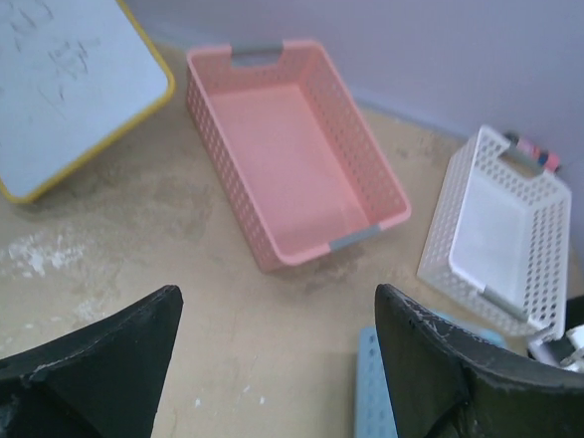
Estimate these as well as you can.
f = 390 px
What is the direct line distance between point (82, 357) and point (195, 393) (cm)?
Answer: Point (82, 357) and point (195, 393) are 36.8 cm apart.
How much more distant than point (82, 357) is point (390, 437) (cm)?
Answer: Along the viewing axis, point (390, 437) lies beyond point (82, 357) by 27.8 cm.
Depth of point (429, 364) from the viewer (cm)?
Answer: Relative to the camera, point (429, 364) sits at a depth of 8.9 cm.
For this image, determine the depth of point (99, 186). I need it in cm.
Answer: The distance from the camera to point (99, 186) comes out to 45.6 cm.
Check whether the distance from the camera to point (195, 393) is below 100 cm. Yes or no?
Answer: Yes
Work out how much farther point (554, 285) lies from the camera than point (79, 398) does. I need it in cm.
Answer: Depth-wise, point (554, 285) exceeds point (79, 398) by 50.6 cm.
